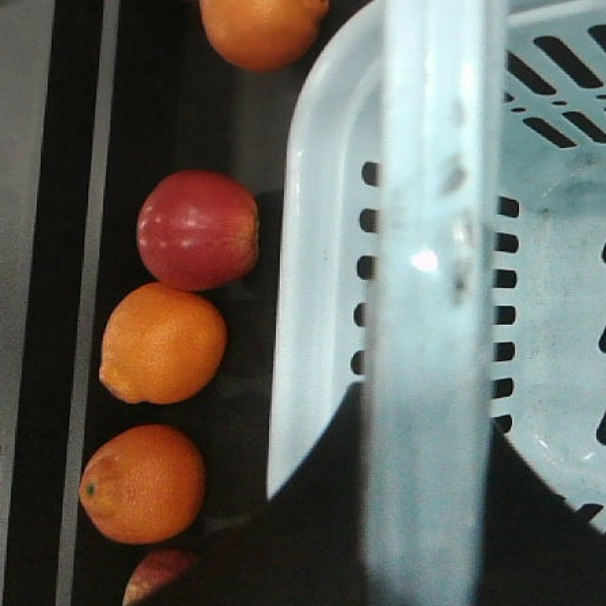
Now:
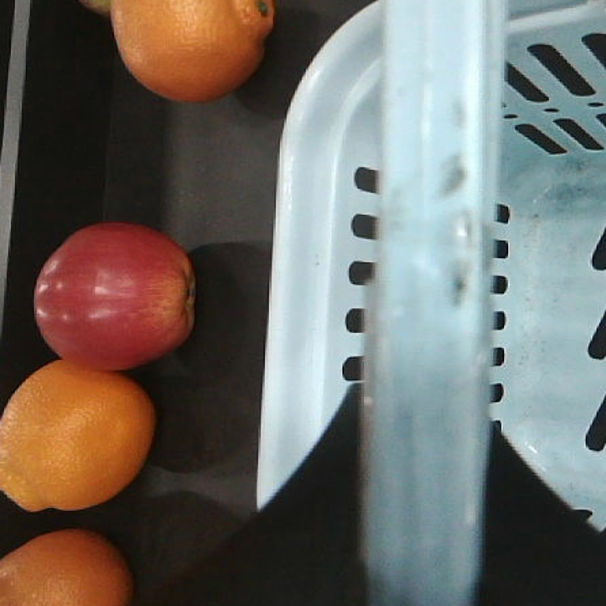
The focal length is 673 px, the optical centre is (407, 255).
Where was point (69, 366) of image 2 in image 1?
[162, 286]
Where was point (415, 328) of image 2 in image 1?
moved
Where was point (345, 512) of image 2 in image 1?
on the gripper
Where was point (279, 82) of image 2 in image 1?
hidden
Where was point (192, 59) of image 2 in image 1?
[265, 35]
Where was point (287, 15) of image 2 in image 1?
[338, 0]
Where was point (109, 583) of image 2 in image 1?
[189, 465]
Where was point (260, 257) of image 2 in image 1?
hidden
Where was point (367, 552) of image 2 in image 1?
on the gripper
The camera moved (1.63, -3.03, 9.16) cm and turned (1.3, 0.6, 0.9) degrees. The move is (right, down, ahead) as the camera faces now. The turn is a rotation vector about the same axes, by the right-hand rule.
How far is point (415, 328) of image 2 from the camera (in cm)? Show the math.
In image 1: it moved, so can't triangulate
Estimated depth ≈ 7.1 cm
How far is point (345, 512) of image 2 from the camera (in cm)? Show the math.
In image 1: it moves with the camera, so can't triangulate
Estimated depth ≈ 7.8 cm
